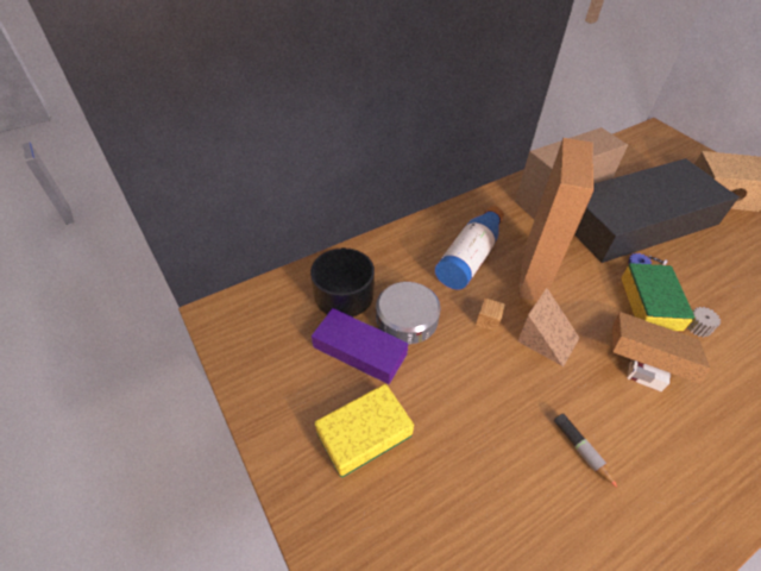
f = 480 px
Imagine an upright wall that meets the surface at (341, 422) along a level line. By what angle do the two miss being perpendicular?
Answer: Roughly 0 degrees
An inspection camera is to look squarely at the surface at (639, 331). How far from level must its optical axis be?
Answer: Roughly 66 degrees
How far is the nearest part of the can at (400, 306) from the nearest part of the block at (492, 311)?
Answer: Roughly 52 mm
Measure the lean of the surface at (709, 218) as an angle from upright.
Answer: Roughly 0 degrees
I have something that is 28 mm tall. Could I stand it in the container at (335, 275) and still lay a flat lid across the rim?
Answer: Yes
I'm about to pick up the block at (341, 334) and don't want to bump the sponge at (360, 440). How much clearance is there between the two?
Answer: Roughly 16 mm
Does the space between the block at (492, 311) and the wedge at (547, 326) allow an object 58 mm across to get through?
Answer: No
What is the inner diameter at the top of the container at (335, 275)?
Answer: Roughly 80 mm
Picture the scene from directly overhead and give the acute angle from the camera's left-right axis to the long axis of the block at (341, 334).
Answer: Roughly 29 degrees
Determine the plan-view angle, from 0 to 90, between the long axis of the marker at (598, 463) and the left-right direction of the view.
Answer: Roughly 61 degrees
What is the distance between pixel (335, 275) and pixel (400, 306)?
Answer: Roughly 126 mm
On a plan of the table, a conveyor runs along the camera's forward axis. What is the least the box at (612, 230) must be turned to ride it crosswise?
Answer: Roughly 22 degrees
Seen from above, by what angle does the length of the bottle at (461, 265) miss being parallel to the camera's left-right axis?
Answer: Roughly 58 degrees
